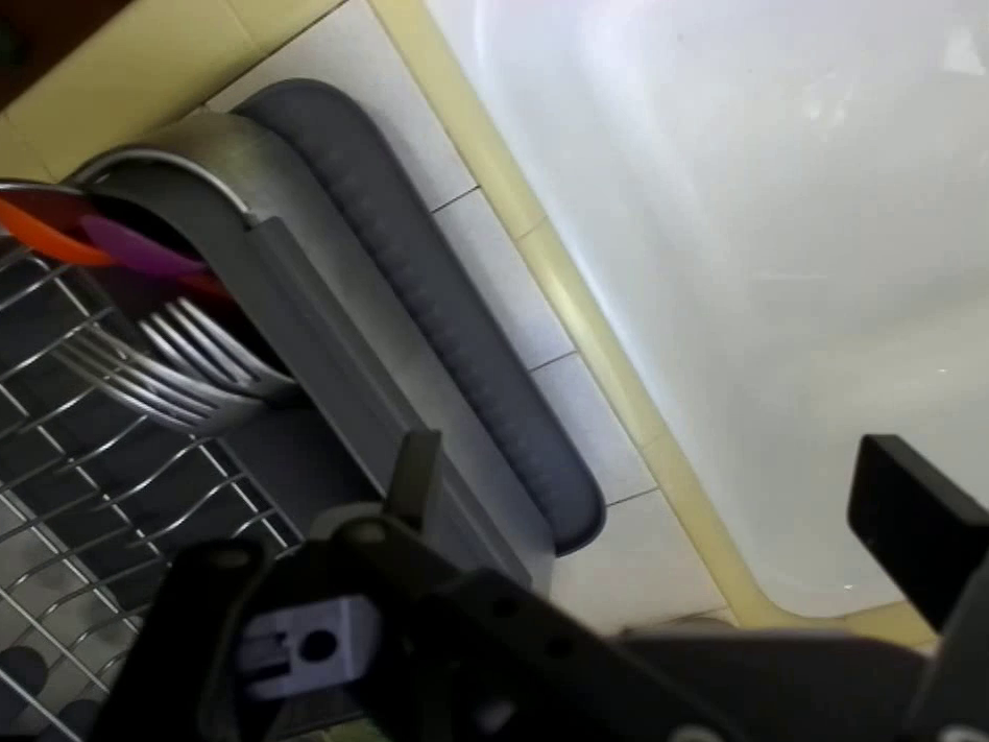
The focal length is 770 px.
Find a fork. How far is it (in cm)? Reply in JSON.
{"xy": [203, 351], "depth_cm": 27.8}
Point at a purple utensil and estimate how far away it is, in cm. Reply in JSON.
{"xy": [115, 238], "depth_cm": 25.3}
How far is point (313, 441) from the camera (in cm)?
36.5
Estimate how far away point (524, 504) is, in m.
0.421
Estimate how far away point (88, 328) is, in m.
0.437
